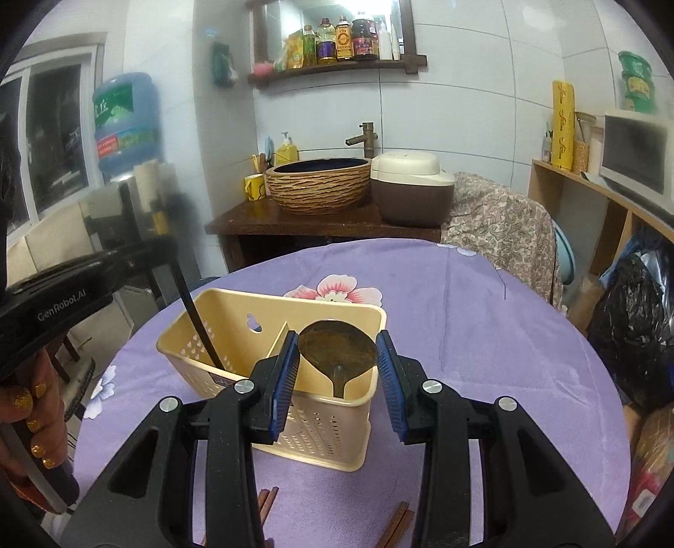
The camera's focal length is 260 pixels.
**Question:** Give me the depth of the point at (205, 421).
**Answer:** 6.1 cm

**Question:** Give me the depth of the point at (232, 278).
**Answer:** 48.9 cm

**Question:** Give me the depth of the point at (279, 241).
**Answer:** 114.5 cm

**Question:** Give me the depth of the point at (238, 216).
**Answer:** 88.4 cm

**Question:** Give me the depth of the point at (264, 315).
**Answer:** 18.7 cm

